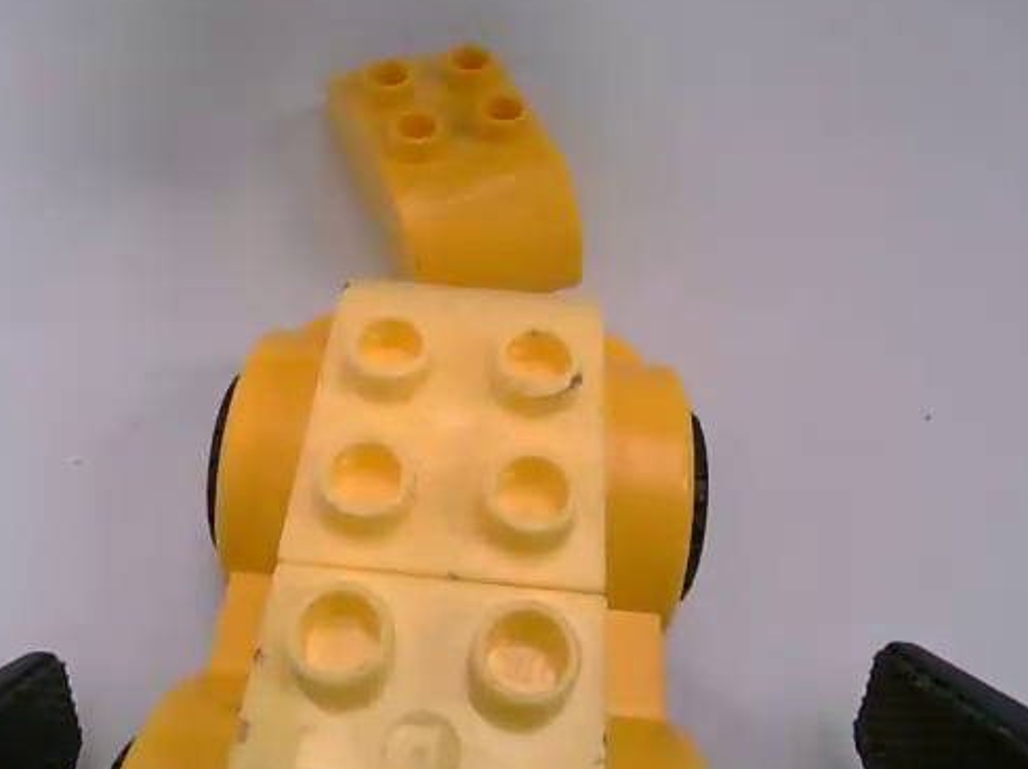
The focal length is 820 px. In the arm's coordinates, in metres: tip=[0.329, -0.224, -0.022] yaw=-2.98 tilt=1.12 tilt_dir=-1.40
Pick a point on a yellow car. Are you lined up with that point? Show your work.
Yellow car: pixel (438, 538)
Spot straight below the gripper: (470, 694)
Gap right in the picture ≈ -0.002 m
Gap up in the picture ≈ 0.006 m
Picture right, in the arm's axes = (cos(yaw), sin(yaw)) = (cos(-2.98), sin(-2.98)) = (-0.987, -0.161)
Picture up, in the arm's axes = (-sin(yaw), cos(yaw)) = (0.161, -0.987)
Move = gap right × picture right + gap up × picture up = -0.002 × (-0.987, -0.161) + 0.006 × (0.161, -0.987) = (0.003, -0.006) m
Goal = tip + move = (0.329, -0.224) + (0.003, -0.006) = (0.332, -0.230) m
Length of the move = √(0.003² + (-0.006)²) = 0.007 m
Lined up (within 0.02 m)? 0.007 < 0.02, so yes
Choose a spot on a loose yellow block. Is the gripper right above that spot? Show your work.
Loose yellow block: pixel (490, 223)
Spot straight below the gripper: (470, 694)
Gap right in the picture ≈ 0.004 m
Gap up in the picture ≈ 0.076 m
Picture right, in the arm's axes = (cos(yaw), sin(yaw)) = (cos(-2.98), sin(-2.98)) = (-0.987, -0.161)
Picture up, in the arm's axes = (-sin(yaw), cos(yaw)) = (0.161, -0.987)
Move = gap right × picture right + gap up × picture up = 0.004 × (-0.987, -0.161) + 0.076 × (0.161, -0.987) = (0.008, -0.076) m
Goal = tip + move = (0.329, -0.224) + (0.008, -0.076) = (0.337, -0.300) m
Length of the move = √(0.008² + (-0.076)²) = 0.076 m
Lined up (within 0.02 m)? 0.076 ≥ 0.02, so no
